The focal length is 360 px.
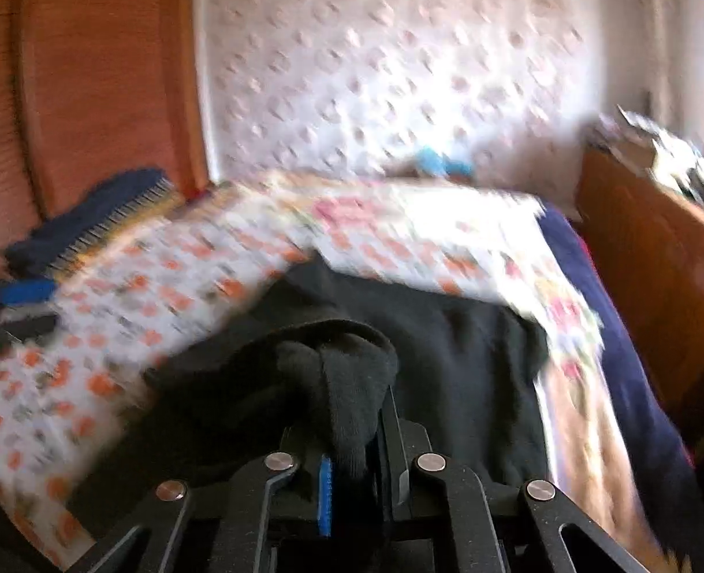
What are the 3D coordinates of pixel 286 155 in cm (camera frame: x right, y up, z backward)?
(-40.9, 81.2, -212.7)

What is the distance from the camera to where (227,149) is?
2157 mm

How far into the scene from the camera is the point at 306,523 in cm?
6.4

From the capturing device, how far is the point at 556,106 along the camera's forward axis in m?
1.60

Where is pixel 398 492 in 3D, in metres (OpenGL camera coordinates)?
(0.011, -0.047, -0.072)

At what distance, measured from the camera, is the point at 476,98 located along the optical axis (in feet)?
5.64

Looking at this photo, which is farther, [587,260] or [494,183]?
[494,183]

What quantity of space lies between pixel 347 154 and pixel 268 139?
0.51 metres

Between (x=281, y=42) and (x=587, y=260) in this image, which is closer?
(x=587, y=260)

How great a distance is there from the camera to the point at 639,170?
1183 millimetres

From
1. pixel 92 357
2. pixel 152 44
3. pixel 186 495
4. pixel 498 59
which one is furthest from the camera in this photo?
pixel 498 59

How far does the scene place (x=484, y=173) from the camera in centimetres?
193.4

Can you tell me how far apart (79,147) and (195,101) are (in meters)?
1.39

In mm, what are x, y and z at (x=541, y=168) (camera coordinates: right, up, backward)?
(1089, 696, -1817)

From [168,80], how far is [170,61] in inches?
3.14

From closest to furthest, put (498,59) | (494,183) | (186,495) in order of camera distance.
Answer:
(186,495) < (498,59) < (494,183)

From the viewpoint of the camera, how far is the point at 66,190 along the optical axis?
77.6 centimetres

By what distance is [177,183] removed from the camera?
1.30 metres

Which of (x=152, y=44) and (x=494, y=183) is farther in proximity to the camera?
(x=494, y=183)

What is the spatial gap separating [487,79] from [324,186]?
1.11 meters

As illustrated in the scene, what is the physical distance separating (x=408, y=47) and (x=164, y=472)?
2.07m

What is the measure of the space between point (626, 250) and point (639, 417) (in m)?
1.14

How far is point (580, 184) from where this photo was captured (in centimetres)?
175.6
